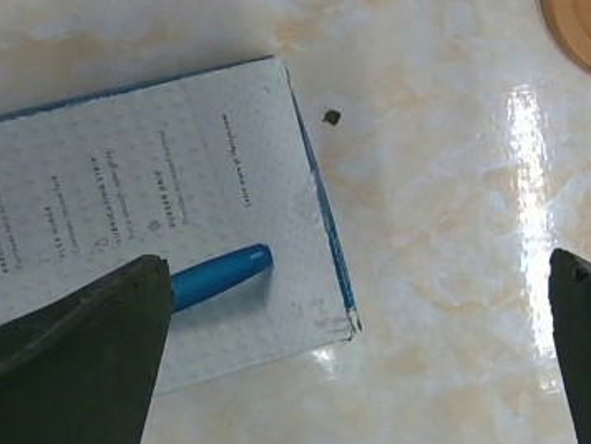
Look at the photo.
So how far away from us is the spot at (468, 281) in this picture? 11.5 in
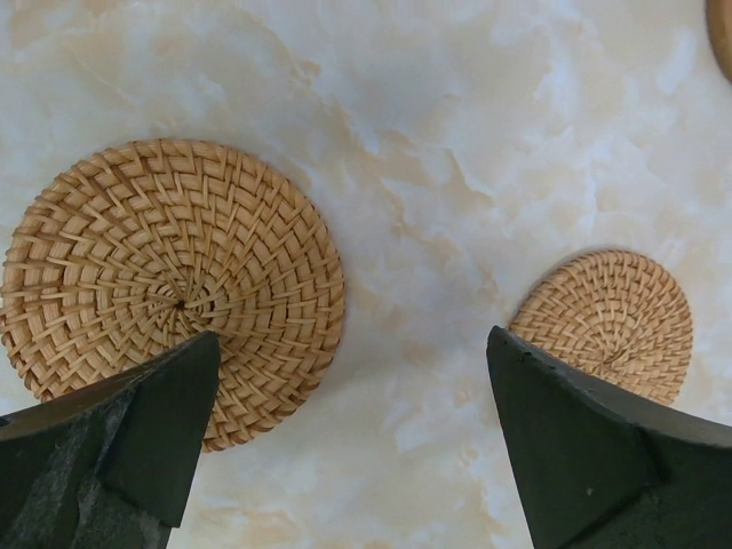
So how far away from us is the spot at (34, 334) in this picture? 5.5 in
